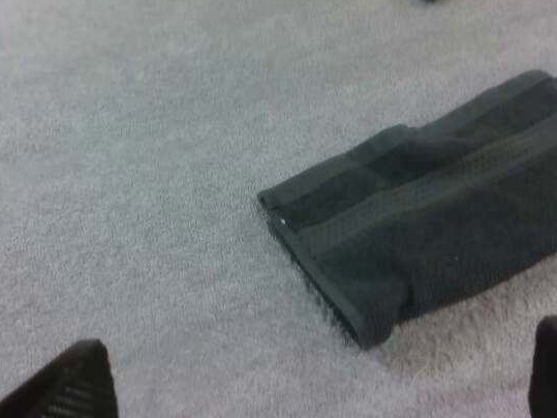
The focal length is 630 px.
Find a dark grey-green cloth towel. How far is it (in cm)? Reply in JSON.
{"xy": [412, 221], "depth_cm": 45.2}
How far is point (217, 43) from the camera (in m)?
0.562
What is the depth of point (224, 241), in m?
0.459
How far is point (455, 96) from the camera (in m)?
0.541
